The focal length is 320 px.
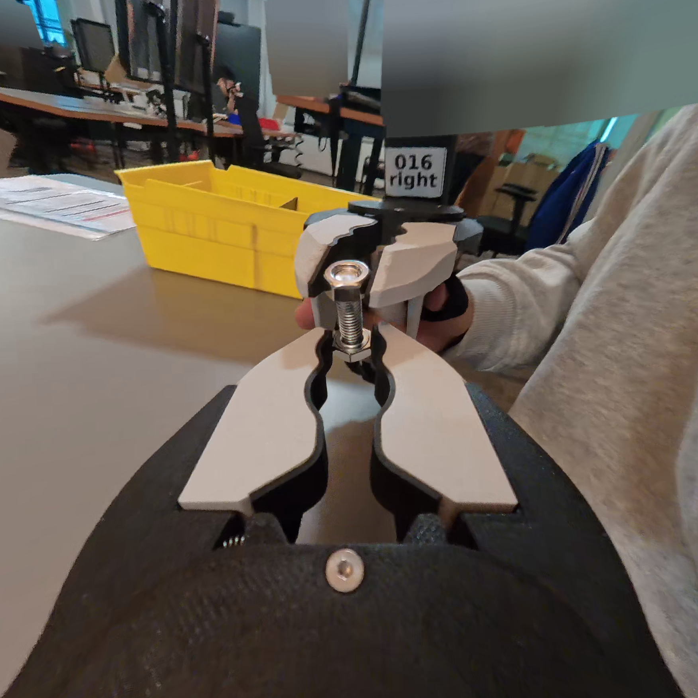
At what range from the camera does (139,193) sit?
33.7 cm

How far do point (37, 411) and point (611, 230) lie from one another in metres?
0.448

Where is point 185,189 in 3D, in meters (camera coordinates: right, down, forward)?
(-0.165, -0.162, 0.328)

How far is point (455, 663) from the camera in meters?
0.041

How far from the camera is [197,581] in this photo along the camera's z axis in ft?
0.159

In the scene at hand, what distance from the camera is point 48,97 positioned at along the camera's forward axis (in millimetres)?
1954

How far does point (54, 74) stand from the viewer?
2.847 meters

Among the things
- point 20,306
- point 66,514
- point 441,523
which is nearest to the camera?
point 441,523

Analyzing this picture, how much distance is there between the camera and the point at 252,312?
35.6cm

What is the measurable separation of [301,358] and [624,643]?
9.0cm

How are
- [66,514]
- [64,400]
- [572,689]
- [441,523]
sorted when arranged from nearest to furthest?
1. [572,689]
2. [441,523]
3. [66,514]
4. [64,400]

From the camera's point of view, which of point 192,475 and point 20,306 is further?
point 20,306

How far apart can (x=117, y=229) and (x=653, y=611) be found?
2.143ft

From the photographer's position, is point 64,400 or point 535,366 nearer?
point 64,400

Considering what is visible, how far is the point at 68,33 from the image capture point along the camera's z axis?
4872 millimetres

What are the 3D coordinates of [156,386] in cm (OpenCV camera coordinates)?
(-14.4, 2.8, 24.1)

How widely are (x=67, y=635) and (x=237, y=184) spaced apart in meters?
0.570

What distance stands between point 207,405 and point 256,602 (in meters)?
0.052

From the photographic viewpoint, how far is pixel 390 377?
0.315ft

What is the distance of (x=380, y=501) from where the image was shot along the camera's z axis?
0.076m

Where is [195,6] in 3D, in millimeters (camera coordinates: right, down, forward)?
(-499, -1117, 1063)

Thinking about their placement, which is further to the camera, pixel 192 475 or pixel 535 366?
pixel 535 366

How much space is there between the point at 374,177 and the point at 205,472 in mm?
2673
